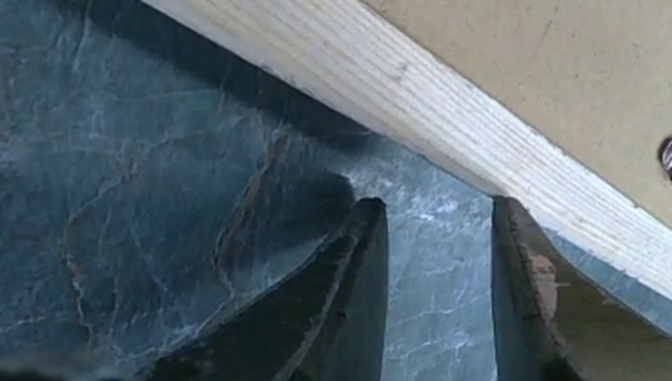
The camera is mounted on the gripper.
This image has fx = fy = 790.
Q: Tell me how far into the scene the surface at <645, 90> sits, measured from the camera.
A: 0.175 m.
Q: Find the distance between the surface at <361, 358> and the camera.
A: 0.103 m.
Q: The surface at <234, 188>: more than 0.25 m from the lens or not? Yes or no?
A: No.
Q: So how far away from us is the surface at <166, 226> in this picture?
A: 0.132 m.
